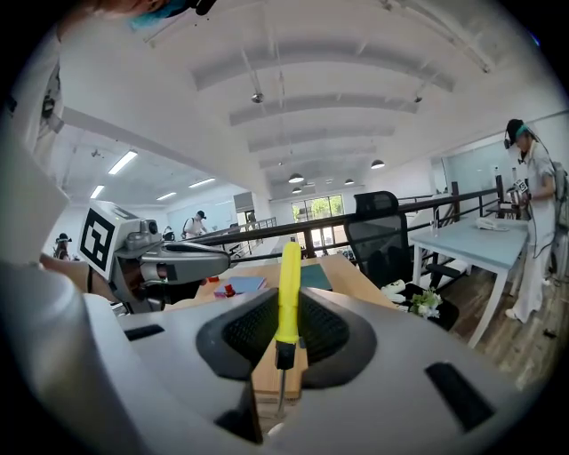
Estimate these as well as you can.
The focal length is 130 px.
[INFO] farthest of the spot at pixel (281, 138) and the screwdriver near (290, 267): the spot at pixel (281, 138)
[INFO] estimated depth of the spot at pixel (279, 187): 23.1 feet
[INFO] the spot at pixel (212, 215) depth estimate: 18.9 feet
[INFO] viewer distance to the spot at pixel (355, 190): 22.1 feet
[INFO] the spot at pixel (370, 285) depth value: 1.6 feet
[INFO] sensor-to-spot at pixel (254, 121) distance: 10.1 feet
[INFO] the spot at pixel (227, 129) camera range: 9.7 feet
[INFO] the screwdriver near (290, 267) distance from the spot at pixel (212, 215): 21.7 feet
